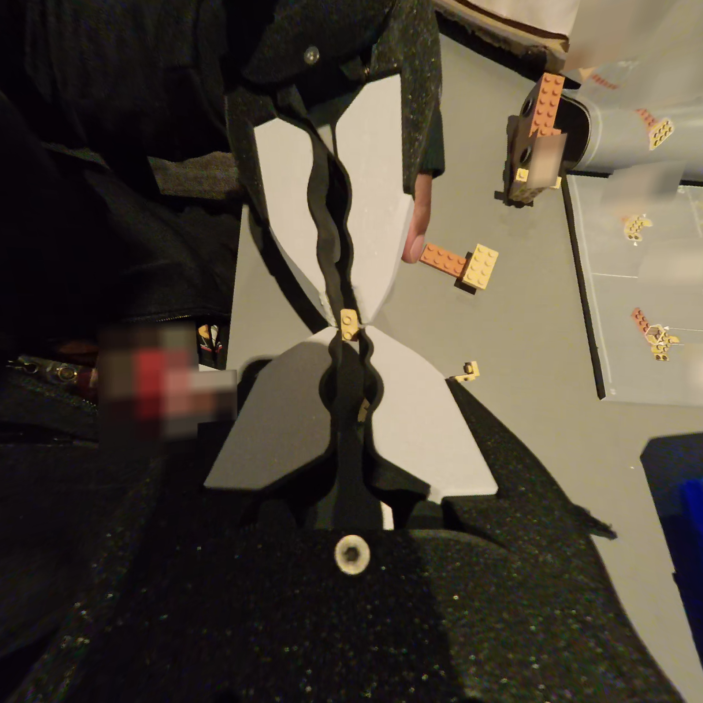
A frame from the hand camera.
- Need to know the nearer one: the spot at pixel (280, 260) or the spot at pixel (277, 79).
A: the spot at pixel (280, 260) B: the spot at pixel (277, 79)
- B
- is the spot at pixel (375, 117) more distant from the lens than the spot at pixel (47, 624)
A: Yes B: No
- B
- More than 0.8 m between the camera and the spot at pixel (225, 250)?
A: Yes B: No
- B
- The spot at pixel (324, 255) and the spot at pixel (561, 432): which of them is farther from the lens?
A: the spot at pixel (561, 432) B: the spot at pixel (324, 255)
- A
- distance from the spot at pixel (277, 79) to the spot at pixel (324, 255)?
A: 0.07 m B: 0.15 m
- A
